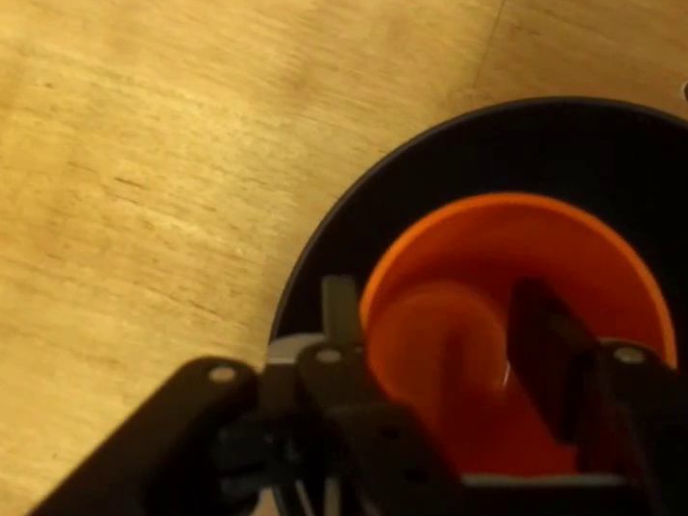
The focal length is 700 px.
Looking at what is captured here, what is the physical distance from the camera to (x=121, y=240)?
0.26 m

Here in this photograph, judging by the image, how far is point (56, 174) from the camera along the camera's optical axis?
0.26m

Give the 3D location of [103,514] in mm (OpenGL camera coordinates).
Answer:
(-30, -31, -86)

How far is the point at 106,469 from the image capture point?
3.68 inches

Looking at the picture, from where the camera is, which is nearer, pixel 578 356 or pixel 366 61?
pixel 578 356

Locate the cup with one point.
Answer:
(511, 232)

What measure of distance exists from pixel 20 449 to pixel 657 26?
0.29 m

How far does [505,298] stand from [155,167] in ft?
0.45

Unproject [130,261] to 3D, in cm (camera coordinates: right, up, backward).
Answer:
(-8.0, -0.1, -25.9)

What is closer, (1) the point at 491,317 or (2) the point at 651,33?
(1) the point at 491,317

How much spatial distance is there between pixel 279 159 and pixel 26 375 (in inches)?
4.82

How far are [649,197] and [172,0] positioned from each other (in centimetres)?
18.6

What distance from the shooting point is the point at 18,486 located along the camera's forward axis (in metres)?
0.25

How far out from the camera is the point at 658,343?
163 millimetres

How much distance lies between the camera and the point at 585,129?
21.9 cm

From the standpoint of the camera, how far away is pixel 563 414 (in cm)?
14.1

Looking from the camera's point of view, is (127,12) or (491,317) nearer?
(491,317)

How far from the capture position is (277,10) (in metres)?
0.27
